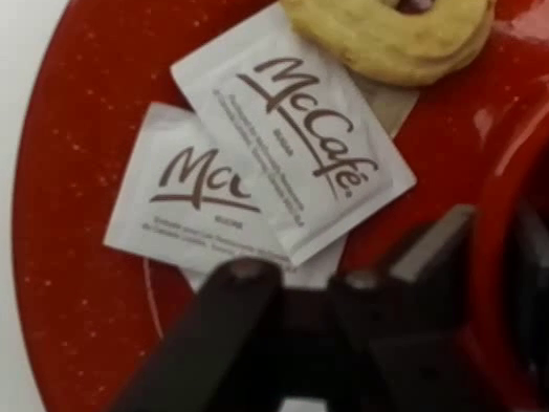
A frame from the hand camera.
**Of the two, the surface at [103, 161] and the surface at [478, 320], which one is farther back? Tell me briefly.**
the surface at [103, 161]

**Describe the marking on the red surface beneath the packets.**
small pale speckles

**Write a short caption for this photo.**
McCafé sugar packets and a biscuit on red

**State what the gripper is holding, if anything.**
nothing that can be clearly seen

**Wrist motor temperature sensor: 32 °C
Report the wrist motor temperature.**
The wrist motor temperature is 32 °C.

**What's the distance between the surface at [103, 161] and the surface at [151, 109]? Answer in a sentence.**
I'd say 0.8 in.

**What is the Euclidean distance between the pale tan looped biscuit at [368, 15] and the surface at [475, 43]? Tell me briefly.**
Approximately 1.2 in.

